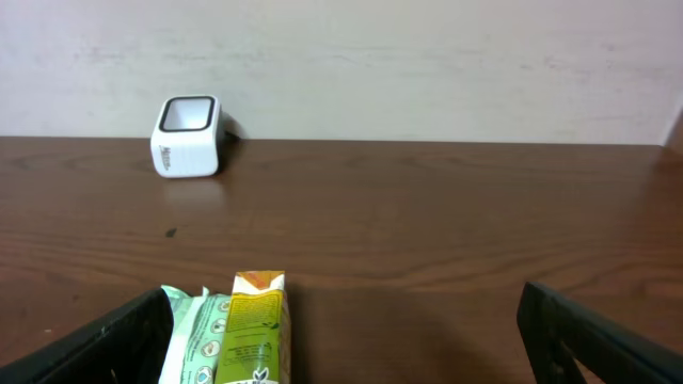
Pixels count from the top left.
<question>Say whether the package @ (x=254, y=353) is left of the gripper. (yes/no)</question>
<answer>yes</answer>
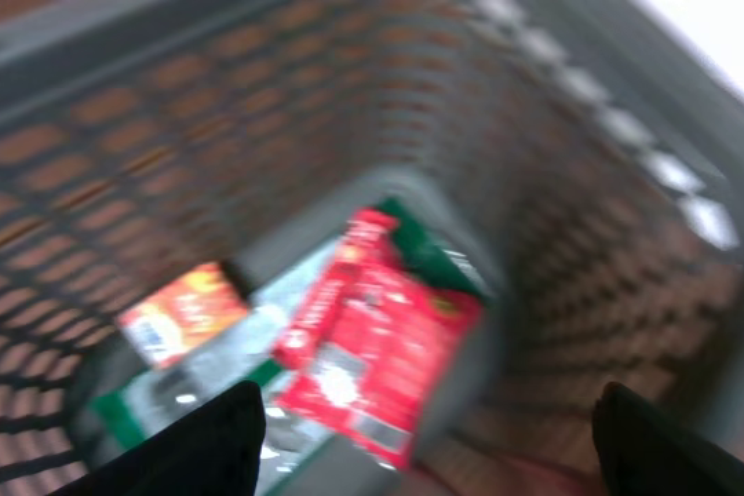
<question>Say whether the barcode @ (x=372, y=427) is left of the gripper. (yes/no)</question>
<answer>yes</answer>
